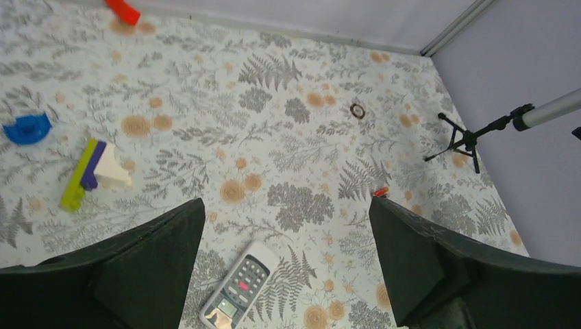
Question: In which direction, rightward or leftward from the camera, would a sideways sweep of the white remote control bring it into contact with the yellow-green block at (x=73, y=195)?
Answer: leftward

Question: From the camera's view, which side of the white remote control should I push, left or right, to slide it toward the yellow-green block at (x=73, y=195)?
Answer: right

